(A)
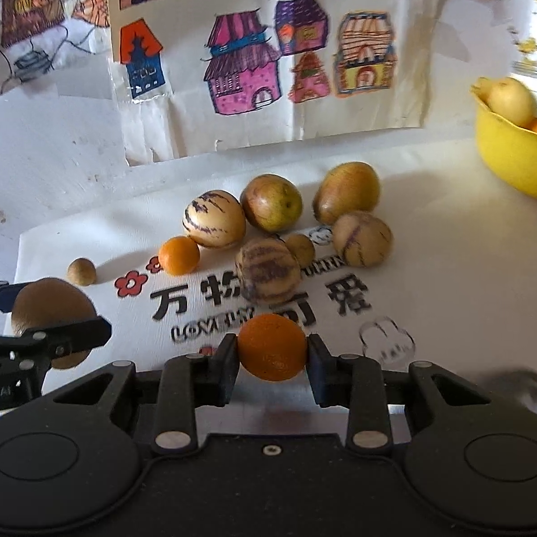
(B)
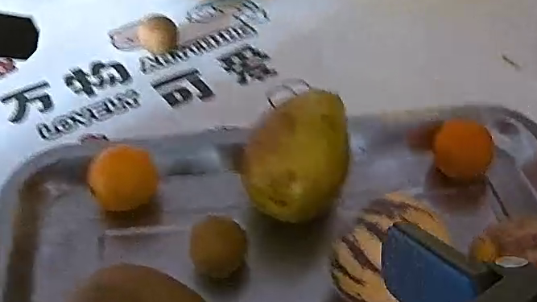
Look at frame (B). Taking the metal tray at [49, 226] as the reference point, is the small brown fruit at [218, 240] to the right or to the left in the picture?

right

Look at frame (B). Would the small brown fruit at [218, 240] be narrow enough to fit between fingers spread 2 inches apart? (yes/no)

yes

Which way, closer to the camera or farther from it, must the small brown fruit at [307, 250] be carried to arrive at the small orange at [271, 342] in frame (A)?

closer

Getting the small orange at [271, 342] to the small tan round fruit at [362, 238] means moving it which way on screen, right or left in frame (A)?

right

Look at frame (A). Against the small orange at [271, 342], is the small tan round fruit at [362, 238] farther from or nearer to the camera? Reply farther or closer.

farther

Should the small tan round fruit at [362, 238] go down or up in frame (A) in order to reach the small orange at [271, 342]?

down

